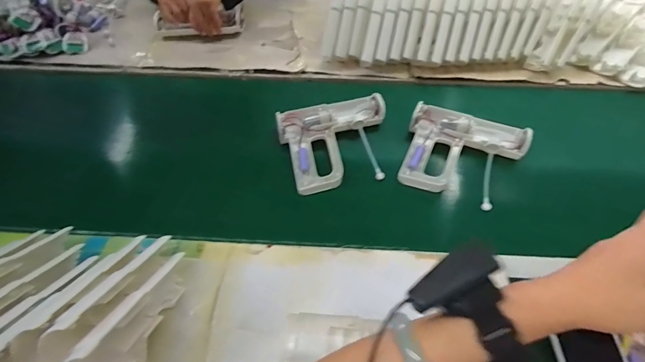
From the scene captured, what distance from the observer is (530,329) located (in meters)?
0.249

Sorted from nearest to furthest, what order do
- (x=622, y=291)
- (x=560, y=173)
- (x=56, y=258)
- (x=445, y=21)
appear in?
(x=622, y=291) → (x=56, y=258) → (x=560, y=173) → (x=445, y=21)

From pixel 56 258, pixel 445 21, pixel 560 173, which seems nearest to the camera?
pixel 56 258

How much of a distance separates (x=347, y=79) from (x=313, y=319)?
54.4cm

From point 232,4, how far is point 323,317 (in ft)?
2.439

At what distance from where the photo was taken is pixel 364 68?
0.804m

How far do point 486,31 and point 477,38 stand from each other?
0.071 feet

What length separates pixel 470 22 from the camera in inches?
29.78

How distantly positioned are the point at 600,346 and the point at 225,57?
0.946m

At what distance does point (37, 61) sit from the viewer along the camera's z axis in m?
1.107

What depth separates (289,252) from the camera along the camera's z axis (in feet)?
1.880

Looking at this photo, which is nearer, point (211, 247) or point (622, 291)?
point (622, 291)

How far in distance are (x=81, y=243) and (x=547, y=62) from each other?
95.6 cm

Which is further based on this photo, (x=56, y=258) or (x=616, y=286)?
(x=56, y=258)

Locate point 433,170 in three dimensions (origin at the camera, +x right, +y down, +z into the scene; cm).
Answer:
(20.1, -2.0, 64.9)

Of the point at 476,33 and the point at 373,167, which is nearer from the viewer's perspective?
the point at 373,167

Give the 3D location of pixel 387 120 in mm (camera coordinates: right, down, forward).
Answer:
(139, -129, 760)

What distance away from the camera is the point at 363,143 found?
0.688 metres

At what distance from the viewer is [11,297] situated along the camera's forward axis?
1.433ft

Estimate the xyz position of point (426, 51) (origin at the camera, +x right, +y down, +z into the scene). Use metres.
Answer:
(0.222, -0.278, 0.764)

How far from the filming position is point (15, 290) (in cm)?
44.8

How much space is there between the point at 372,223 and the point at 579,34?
58.9cm

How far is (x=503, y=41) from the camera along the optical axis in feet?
2.536
